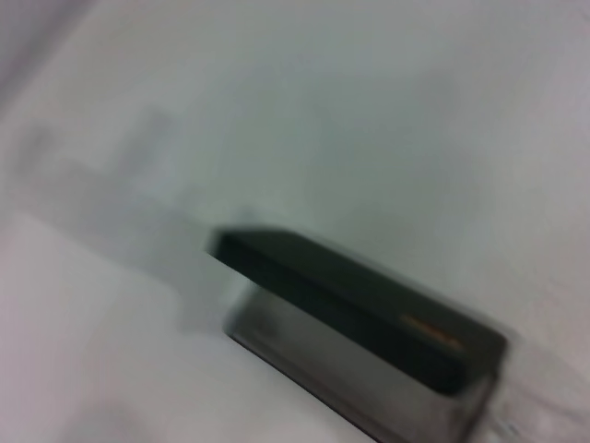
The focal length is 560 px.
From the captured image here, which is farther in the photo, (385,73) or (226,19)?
(226,19)

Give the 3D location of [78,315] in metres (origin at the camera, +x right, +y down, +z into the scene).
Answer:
(-0.180, 0.074, 0.454)

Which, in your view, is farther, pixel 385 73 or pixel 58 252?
pixel 58 252

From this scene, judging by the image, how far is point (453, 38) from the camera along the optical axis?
15.69 inches

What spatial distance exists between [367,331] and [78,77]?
1.500 feet

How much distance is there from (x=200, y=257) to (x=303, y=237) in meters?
0.090

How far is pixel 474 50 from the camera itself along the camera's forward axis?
38.7 cm

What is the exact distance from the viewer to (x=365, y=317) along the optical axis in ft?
0.888

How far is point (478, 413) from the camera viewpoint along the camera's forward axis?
0.997 feet

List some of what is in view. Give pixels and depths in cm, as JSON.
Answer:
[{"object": "lid", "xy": [370, 309], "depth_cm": 27.5}]

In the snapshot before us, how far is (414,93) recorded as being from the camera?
395 millimetres

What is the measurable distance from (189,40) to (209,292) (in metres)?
0.256

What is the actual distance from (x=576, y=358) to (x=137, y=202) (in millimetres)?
348

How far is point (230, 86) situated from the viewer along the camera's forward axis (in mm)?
481

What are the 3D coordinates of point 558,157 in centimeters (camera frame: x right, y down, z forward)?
(15.2, -3.9, 33.4)

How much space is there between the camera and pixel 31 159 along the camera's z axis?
1.849ft

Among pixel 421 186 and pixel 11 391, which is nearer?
pixel 421 186

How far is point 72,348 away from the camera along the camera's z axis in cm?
44.3
